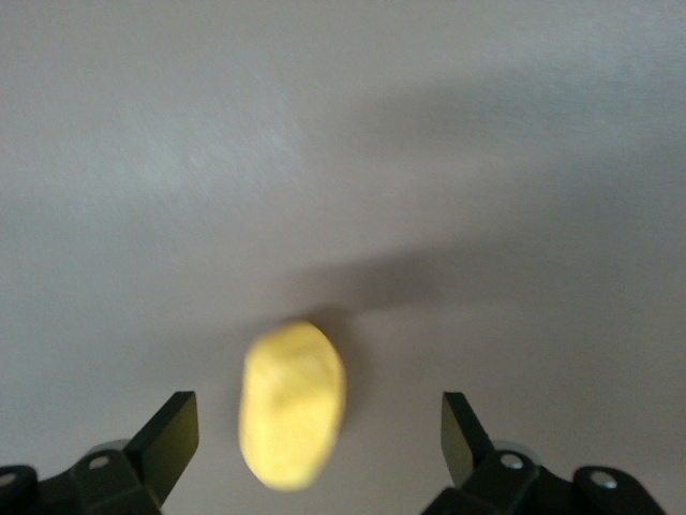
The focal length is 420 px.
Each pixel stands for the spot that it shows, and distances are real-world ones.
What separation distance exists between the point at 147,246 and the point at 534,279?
22.8 cm

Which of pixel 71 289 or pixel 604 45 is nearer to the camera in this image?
pixel 604 45

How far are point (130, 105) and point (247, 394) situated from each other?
0.549 feet

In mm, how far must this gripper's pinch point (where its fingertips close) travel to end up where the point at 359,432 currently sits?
123

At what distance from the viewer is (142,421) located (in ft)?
0.924

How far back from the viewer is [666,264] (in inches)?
9.15

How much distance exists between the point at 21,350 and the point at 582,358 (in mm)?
358

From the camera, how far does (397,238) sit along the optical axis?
0.237 meters

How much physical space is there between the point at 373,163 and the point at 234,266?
10.1 cm

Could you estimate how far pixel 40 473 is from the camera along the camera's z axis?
29.8cm

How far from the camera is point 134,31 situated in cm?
21.4

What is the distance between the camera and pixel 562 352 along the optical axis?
0.823ft

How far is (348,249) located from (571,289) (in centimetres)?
13.1

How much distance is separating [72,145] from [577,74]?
0.897 feet

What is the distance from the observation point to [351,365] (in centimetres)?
26.1

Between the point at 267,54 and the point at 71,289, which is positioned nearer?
the point at 267,54

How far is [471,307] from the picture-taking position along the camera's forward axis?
24.6 centimetres

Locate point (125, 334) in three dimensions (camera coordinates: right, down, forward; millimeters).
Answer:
(-141, 46, 264)

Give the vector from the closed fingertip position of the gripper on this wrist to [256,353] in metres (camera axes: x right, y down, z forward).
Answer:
(-0.036, -0.015, 0.049)

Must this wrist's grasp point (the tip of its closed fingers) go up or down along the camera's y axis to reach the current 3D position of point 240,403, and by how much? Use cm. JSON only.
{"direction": "down", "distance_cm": 3.1}

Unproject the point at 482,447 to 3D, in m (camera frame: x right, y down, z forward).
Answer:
(0.038, 0.052, 0.116)

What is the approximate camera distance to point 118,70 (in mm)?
220

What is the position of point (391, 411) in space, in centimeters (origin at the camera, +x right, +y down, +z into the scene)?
(2.9, 9.7, 26.9)

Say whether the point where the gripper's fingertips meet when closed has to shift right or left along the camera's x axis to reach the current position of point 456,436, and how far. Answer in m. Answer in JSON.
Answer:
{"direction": "right", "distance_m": 0.045}

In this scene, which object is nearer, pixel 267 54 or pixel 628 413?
pixel 267 54
